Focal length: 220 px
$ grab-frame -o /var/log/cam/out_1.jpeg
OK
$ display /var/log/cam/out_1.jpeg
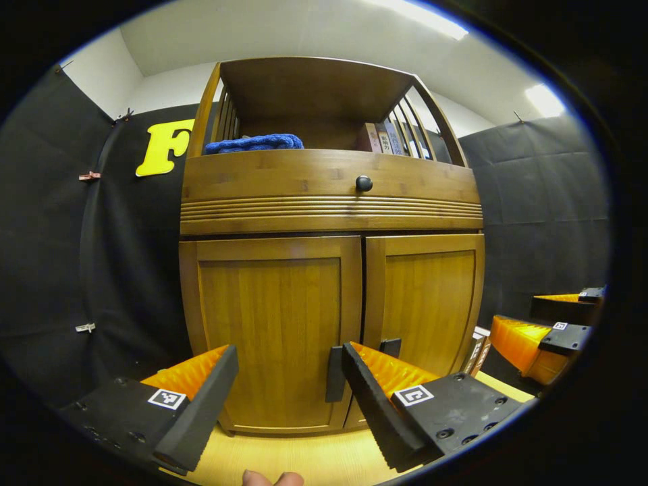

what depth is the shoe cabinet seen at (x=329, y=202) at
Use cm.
About 32.2 cm.
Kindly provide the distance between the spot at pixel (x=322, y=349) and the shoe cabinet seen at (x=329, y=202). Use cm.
About 26.6 cm.
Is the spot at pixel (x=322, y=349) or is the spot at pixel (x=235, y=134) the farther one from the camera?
The spot at pixel (x=235, y=134).
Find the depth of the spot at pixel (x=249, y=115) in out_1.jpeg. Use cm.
About 65.0 cm.
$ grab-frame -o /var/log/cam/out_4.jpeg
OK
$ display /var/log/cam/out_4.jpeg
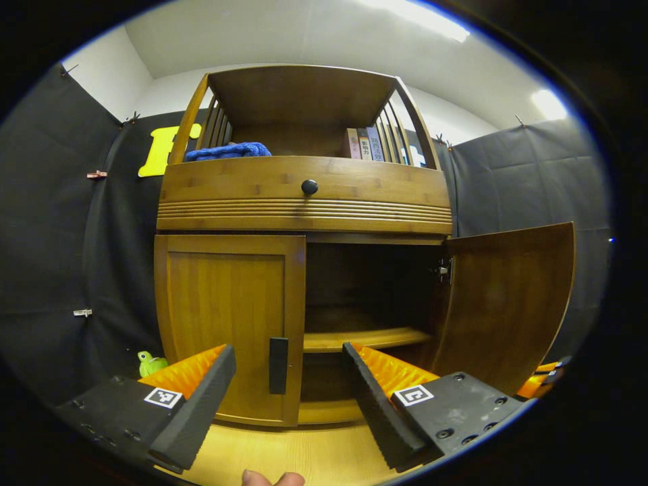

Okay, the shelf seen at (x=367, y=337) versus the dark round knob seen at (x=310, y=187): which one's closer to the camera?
The dark round knob.
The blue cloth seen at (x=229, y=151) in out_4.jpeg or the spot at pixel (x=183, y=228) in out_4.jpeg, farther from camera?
The blue cloth seen at (x=229, y=151) in out_4.jpeg.
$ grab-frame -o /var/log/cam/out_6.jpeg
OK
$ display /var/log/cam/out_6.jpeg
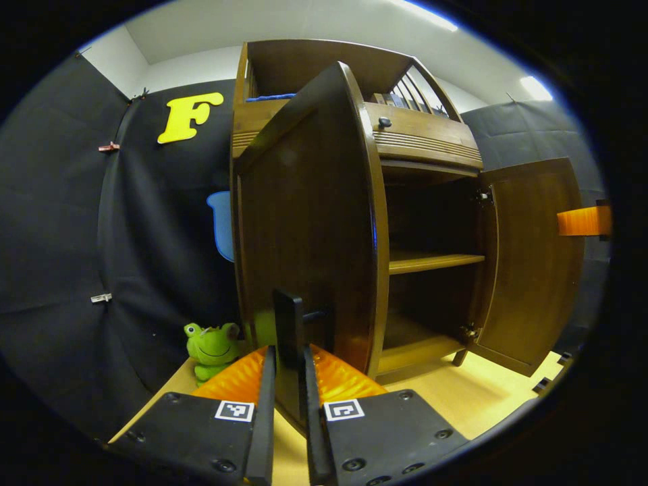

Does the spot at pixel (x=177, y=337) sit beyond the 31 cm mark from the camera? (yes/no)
Yes.
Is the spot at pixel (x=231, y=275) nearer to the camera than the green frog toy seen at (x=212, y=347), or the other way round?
The green frog toy seen at (x=212, y=347).
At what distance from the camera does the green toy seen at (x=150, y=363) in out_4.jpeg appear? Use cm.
About 37.1 cm.
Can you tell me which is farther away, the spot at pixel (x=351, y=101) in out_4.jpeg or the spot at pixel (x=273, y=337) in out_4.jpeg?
The spot at pixel (x=351, y=101) in out_4.jpeg.
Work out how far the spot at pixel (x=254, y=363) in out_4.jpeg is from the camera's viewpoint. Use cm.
About 32.8 cm.
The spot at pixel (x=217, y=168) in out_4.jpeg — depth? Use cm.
About 34.0 cm.
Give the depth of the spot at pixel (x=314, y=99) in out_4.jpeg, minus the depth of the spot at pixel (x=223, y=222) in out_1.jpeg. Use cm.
30.2 cm.
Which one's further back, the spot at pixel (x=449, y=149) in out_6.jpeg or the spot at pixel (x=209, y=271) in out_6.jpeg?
The spot at pixel (x=209, y=271) in out_6.jpeg.
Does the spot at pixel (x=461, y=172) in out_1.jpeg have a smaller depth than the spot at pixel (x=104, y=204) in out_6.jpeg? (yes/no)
Yes.
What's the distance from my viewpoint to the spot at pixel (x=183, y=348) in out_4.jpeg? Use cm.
About 30.7 cm.
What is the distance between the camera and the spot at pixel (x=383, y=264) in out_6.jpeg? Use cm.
About 11.5 cm.
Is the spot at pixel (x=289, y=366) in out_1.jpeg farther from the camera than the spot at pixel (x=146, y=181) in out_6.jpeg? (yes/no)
No.
